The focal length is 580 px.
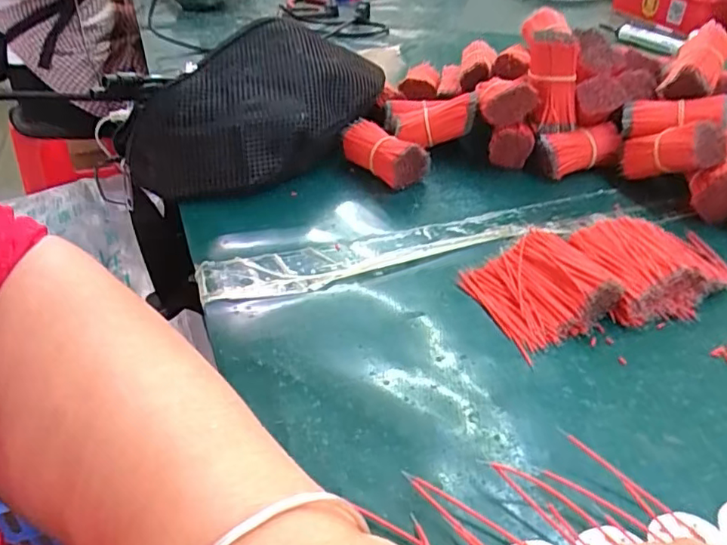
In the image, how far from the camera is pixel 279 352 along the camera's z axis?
1.010 ft

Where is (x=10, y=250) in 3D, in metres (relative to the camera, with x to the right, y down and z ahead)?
(-0.147, -0.009, 0.232)

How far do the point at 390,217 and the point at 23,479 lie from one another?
0.292m

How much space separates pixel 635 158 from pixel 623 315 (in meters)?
0.169

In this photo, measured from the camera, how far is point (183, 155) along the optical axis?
43.4cm

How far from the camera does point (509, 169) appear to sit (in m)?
0.482

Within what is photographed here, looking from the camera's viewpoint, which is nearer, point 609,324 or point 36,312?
point 36,312

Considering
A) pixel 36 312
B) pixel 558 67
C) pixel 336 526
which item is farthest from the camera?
pixel 558 67

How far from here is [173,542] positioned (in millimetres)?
159

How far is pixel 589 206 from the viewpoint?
43.8cm

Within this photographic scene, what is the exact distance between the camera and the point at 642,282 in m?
0.338

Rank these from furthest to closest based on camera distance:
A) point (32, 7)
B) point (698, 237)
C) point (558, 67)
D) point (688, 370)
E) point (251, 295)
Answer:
point (32, 7) → point (558, 67) → point (698, 237) → point (251, 295) → point (688, 370)

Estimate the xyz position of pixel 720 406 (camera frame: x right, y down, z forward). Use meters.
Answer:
(0.170, 0.064, 0.288)

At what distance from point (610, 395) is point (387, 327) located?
0.383ft

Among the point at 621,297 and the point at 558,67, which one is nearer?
the point at 621,297

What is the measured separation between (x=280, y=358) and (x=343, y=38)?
0.622 meters

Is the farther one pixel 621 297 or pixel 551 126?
pixel 551 126

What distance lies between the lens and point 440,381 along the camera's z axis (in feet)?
0.969

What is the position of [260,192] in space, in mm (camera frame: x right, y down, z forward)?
(-79, -62, 440)

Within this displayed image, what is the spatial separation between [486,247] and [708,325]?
130 millimetres

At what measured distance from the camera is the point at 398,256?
383 millimetres

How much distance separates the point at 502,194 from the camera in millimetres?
450

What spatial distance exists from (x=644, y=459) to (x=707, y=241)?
20.8cm
